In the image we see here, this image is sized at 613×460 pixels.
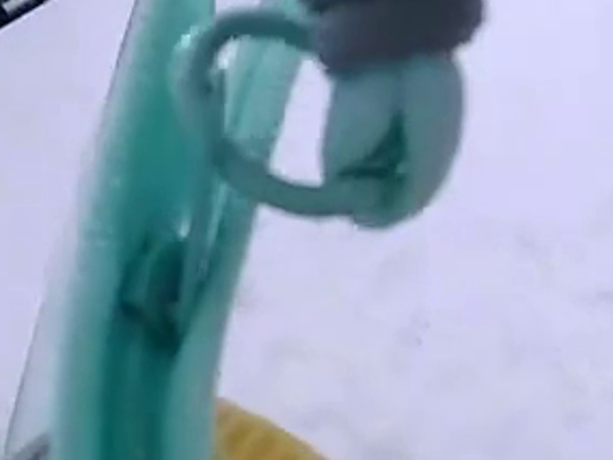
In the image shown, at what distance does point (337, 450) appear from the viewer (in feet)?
0.914

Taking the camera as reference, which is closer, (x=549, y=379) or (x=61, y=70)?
(x=549, y=379)

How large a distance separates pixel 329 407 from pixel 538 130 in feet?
0.478

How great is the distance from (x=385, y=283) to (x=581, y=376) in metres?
0.070

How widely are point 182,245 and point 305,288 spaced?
224 millimetres

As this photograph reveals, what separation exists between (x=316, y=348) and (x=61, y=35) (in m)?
0.272

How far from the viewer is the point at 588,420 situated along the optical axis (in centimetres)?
27.4

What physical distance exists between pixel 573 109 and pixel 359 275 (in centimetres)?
11.3

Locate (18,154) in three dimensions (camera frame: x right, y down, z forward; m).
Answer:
(-0.128, -0.034, 0.426)

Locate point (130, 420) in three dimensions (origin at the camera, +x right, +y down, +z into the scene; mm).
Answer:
(-19, 20, 103)

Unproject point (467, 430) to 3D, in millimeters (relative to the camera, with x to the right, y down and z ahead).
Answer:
(45, 56, 277)

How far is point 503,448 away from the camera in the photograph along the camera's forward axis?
271mm

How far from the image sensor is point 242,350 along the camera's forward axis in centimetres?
31.4

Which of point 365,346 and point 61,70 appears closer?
point 365,346

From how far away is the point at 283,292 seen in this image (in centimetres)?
33.2

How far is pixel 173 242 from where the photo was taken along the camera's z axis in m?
0.108

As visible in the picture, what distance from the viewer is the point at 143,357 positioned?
105 millimetres

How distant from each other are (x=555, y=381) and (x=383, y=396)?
0.160ft

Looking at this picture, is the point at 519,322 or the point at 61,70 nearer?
the point at 519,322

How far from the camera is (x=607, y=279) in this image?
31.2 centimetres

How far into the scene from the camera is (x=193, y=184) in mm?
110
